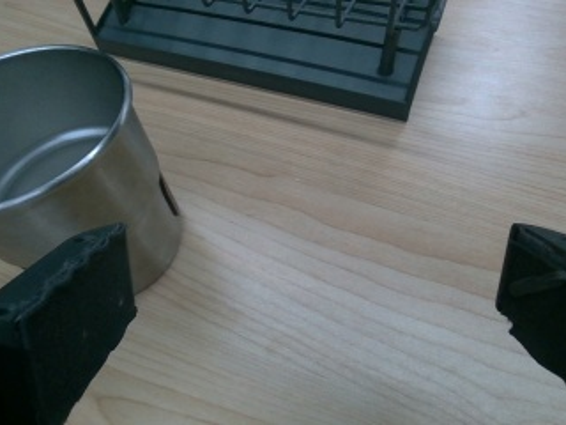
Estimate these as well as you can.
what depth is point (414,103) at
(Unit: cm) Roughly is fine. Point (414,103) lies at roughly 23 cm from the camera.
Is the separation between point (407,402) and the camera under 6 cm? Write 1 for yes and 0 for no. 0
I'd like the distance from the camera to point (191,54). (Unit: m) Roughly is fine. The camera is separated from point (191,54) by 0.25 m.
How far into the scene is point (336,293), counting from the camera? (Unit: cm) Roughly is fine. Looking through the camera, point (336,293) is about 17 cm away.
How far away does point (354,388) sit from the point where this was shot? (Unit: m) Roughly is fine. Point (354,388) sits 0.15 m from the camera.
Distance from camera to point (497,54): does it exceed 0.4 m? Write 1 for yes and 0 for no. 0
